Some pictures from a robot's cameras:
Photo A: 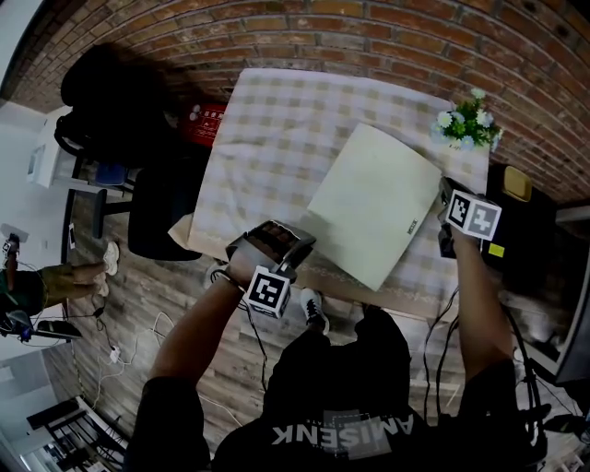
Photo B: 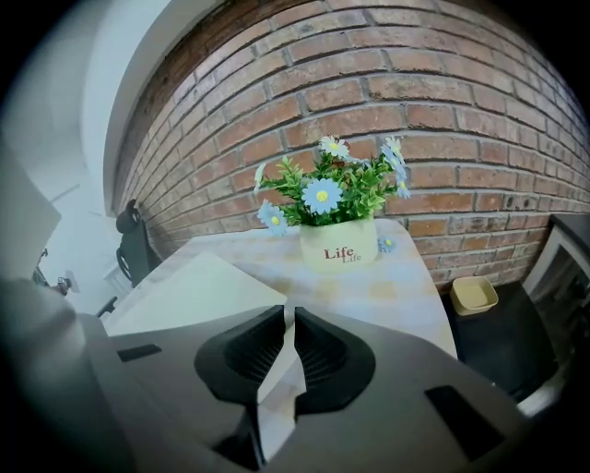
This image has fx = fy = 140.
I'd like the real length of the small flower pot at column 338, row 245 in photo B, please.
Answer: around 11.2 centimetres
